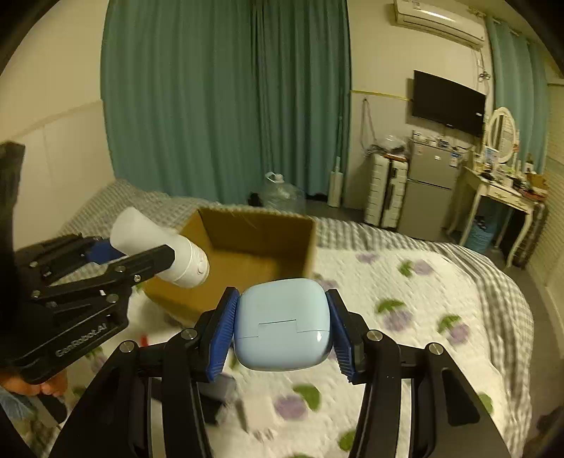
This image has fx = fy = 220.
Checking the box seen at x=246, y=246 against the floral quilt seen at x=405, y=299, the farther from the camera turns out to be the box.
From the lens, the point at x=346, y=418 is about 7.6 in away.
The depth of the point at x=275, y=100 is 74.8 in.
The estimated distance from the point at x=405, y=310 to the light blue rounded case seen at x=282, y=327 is 11.8 in.
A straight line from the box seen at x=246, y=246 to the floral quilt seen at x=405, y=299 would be 12.1 in long.
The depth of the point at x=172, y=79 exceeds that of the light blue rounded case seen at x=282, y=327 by 34.9 in.
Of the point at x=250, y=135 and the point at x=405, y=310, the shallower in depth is the point at x=405, y=310.
